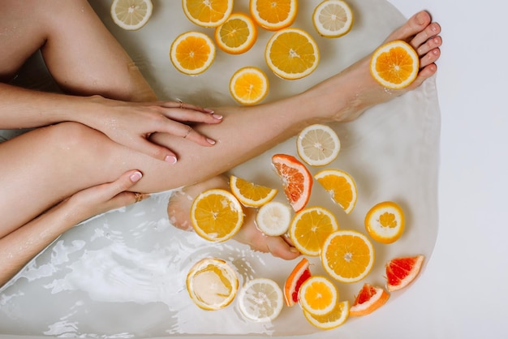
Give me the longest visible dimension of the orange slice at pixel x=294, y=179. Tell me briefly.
82 millimetres end to end.
